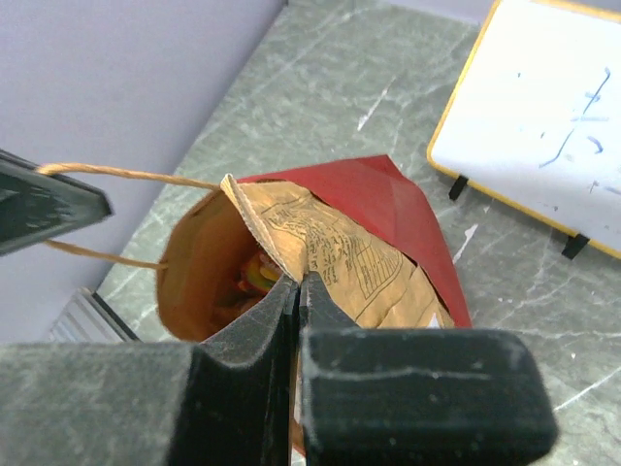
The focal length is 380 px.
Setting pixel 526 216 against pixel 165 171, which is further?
pixel 165 171

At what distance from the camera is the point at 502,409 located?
0.03 metres

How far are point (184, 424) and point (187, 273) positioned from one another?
0.24 metres

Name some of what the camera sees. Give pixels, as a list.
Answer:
- yellow packet (259, 275)

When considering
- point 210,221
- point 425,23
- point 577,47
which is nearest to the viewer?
point 210,221

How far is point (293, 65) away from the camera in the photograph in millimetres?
675

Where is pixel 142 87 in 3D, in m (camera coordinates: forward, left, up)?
(0.619, 0.287, 0.233)

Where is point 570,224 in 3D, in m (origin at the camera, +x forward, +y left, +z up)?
(0.430, -0.287, 0.006)

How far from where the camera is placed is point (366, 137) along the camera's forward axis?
23.06 inches

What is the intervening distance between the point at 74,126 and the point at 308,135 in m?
0.35

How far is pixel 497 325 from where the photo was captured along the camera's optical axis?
457 mm

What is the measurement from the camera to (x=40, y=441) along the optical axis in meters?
0.03

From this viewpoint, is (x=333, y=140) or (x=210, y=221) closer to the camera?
(x=210, y=221)

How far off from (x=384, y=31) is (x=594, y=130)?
366 millimetres

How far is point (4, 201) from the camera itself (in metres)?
0.17

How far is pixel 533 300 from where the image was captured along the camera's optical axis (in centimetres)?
45.1

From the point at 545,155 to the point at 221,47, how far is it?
1.872 ft

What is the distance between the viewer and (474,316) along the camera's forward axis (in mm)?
468
